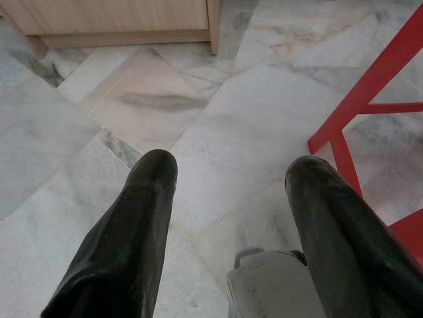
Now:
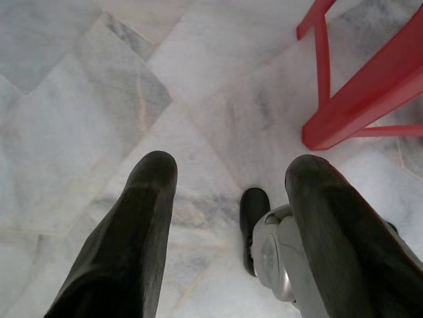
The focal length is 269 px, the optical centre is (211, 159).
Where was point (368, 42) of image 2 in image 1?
[388, 155]
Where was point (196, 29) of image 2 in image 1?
[199, 145]
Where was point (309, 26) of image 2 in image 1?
[324, 141]
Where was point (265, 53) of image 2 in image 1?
[276, 169]
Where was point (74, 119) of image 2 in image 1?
[51, 250]
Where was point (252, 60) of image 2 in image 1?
[262, 177]
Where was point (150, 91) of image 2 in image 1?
hidden
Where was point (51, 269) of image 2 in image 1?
out of view
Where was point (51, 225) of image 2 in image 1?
out of view
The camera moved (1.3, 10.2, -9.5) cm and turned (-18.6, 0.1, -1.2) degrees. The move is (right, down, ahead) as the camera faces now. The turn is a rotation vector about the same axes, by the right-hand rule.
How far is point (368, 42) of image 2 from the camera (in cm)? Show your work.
Match in image 1: (388, 155)
Lens distortion: small
Without the rotation = (388, 155) rotated by (18.6, -0.1, 1.2) degrees = (399, 68)
Disparity in x = 399 − 368 = 31 px
Pixels from centre = 399 − 211 = 188 px
Depth = (focal length × move right − pixels from centre × move ahead) ÷ disparity = (269 × 1.3 − 188 × (-9.5)) ÷ 31 = (349.7 − (-1786)) ÷ 31 = 2135.7 ÷ 31 = 68.9 cm
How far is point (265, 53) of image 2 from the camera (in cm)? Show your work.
Match in image 1: (276, 169)
Lens distortion: small
Without the rotation = (276, 169) rotated by (18.6, -0.1, 1.2) degrees = (279, 81)
Disparity in y = 81 − 53 = 28 px
Pixels from centre = 81 − 159 = -78 px
Depth = (focal length × move down − pixels from centre × move ahead) ÷ disparity = (269 × 10.2 − (-78) × (-9.5)) ÷ 28 = (2743.8 − 741) ÷ 28 = 2002.8 ÷ 28 = 71.5 cm
